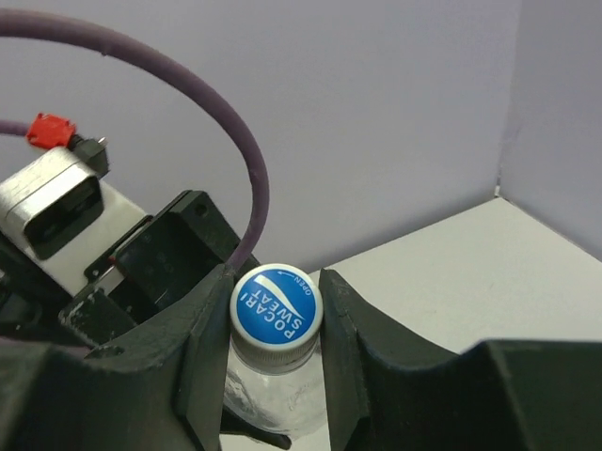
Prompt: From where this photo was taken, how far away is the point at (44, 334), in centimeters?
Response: 28.3 cm

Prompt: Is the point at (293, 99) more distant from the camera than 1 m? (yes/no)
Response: No

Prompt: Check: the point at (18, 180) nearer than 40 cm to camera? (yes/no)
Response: Yes

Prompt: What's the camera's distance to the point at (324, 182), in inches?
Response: 28.3 in

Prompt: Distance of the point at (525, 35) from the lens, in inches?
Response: 27.4 in

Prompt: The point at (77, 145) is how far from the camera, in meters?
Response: 0.200 m

